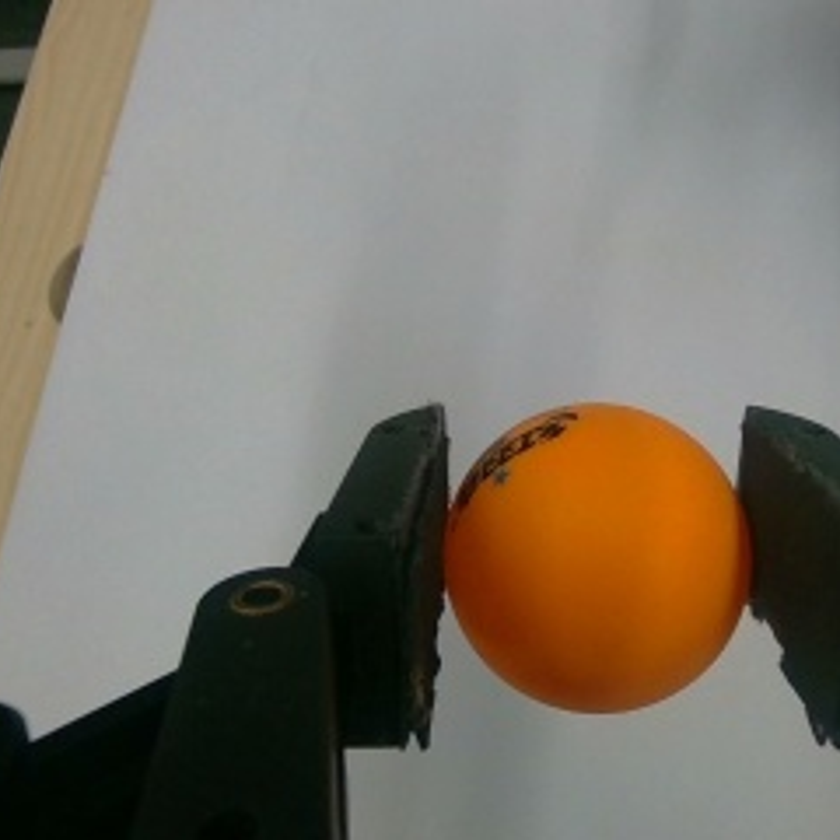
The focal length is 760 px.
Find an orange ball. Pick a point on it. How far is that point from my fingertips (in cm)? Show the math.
Where the fingertips would meet: at (593, 470), depth: about 11.4 cm
Orange ball: at (596, 547), depth: about 7.7 cm
Forward = object depth - fingertip depth = 7.7 - 11.4 = -3.7 cm
Right of the fingertips: about -0.3 cm
Down from the fingertips: about 0.5 cm
Total distance = sqrt(forward^2 + right^2 + down^2) = sqrt((-3.7)^2 + (-0.3)^2 + 0.5^2) = 3.7 cm
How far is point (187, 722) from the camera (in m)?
0.052
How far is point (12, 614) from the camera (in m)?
0.327
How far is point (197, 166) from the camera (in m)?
0.365
